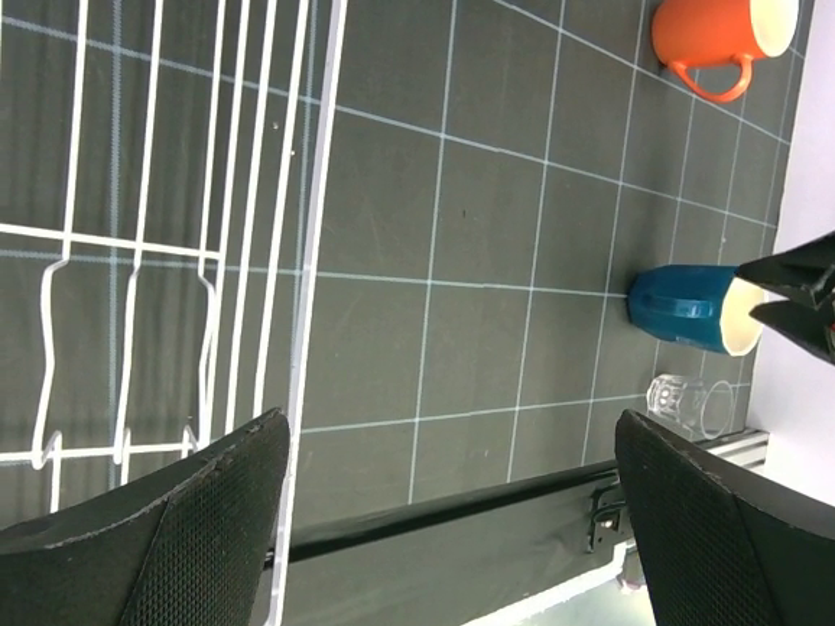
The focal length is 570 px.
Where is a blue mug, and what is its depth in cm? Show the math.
Pixel: (691, 304)
Opposite edges: (629, 297), (749, 313)
Apparent span = √((749 − 629)² + (313 − 297)²) = 121 px
Physical span ≈ 11.3 cm
Distance = focal length × physical span ÷ apparent span = 570 × 11.3 ÷ 121 = 53.2 cm
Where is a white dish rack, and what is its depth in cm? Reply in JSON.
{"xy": [49, 451], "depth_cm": 29.5}
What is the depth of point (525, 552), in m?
0.554
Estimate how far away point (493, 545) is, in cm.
52.5
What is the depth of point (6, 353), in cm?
28.3
